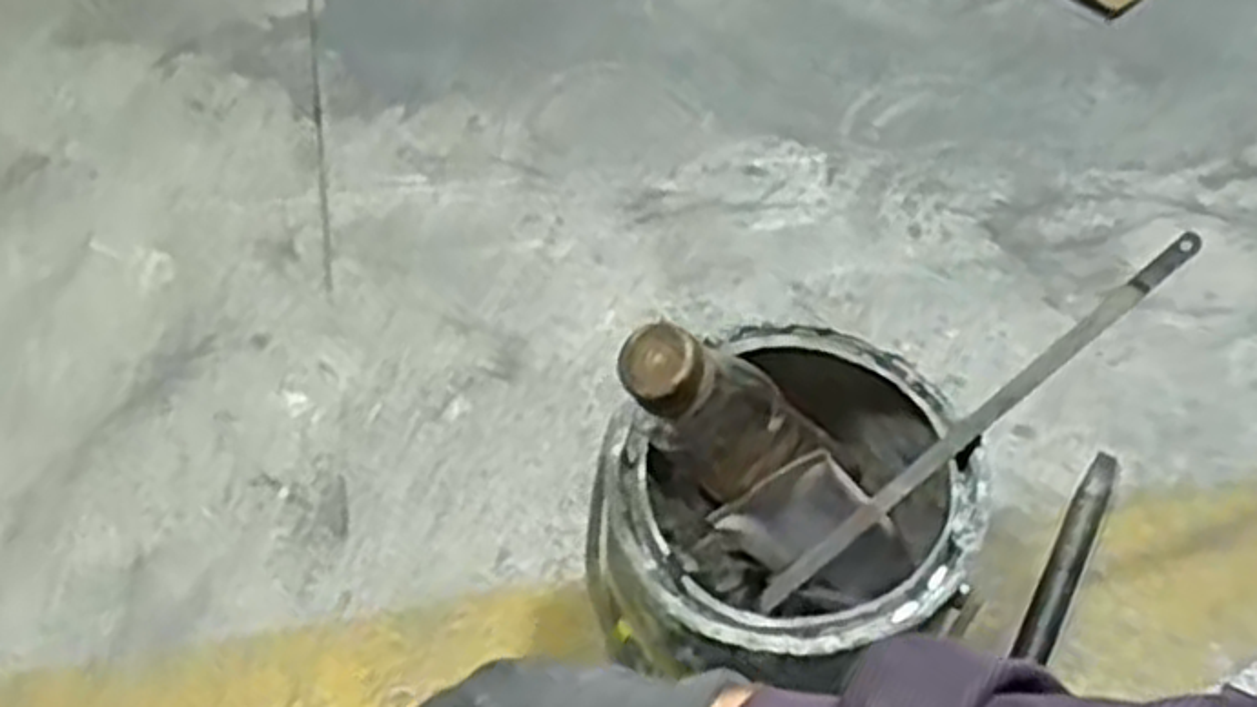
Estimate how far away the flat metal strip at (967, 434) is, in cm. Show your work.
Endpoints: (759, 607), (1198, 234)
Actual size ≈ 24.5 cm
Apparent size = √((1198 − 759)² + (607 − 234)²) = 576 px
Focal length ≈ 1220 px
Depth = focal length × actual size / apparent size = 1220 × 24.5 / 576 = 51.9 cm
